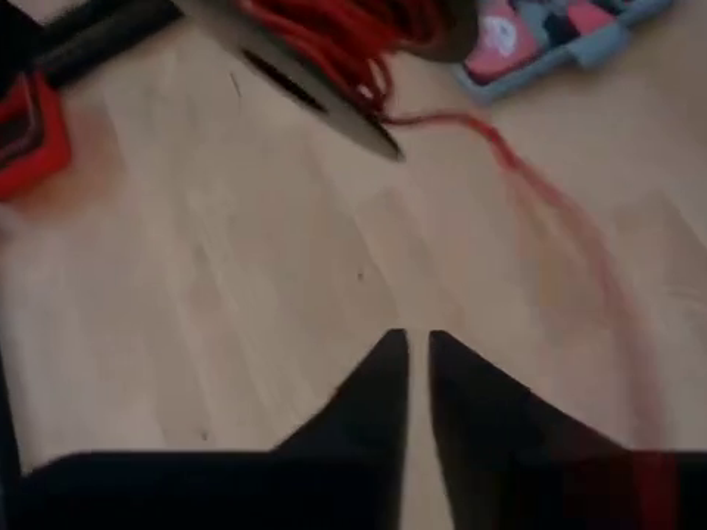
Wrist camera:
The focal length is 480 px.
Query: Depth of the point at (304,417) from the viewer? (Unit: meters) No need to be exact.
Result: The point at (304,417) has a depth from the camera of 0.37 m.
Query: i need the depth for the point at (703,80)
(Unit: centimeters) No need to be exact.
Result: The range from the camera to the point at (703,80) is 36 cm.
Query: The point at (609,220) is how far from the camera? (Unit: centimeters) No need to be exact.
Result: The range from the camera to the point at (609,220) is 35 cm.
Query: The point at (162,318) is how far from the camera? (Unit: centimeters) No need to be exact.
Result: The point at (162,318) lies at roughly 42 cm from the camera.
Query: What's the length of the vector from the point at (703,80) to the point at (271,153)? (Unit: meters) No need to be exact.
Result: The straight-line distance between the point at (703,80) and the point at (271,153) is 0.36 m.
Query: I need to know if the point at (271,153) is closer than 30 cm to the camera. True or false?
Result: false
